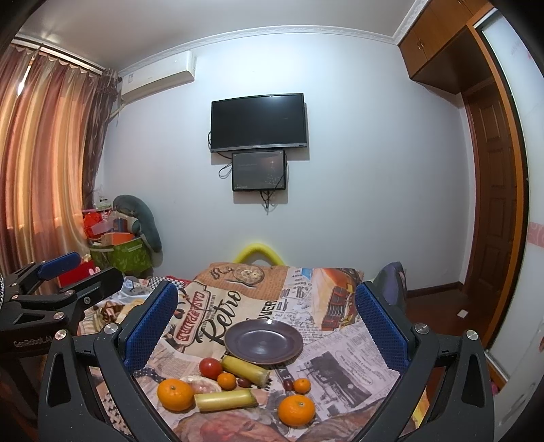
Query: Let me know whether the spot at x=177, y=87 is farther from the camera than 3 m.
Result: No
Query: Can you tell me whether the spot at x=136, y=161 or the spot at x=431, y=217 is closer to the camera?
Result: The spot at x=431, y=217
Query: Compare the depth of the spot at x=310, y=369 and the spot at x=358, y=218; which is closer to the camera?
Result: The spot at x=310, y=369
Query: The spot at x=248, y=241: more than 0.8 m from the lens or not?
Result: Yes
